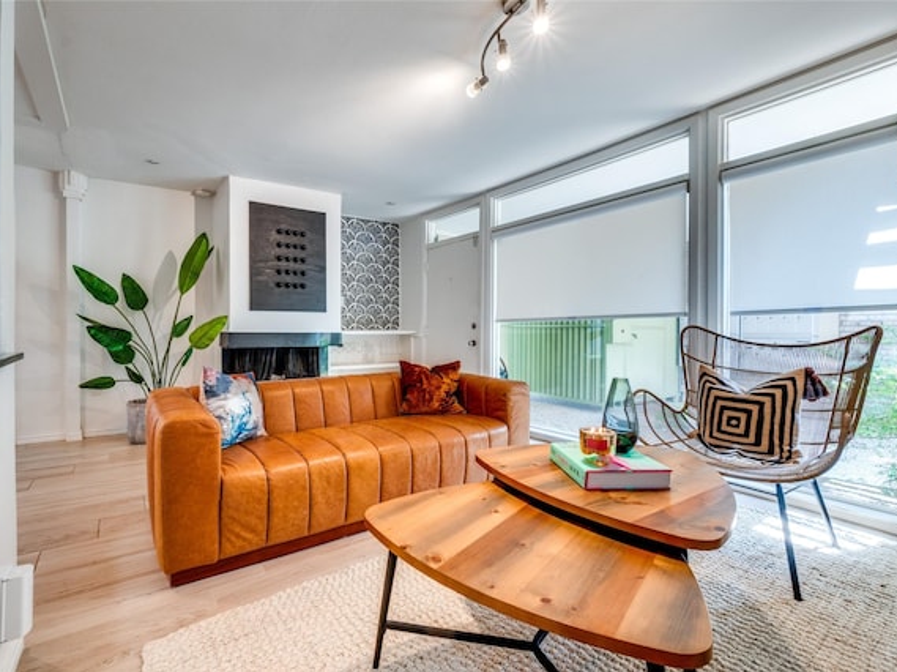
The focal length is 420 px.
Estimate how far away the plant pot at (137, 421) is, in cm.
367.6
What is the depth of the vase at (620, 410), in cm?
151.0
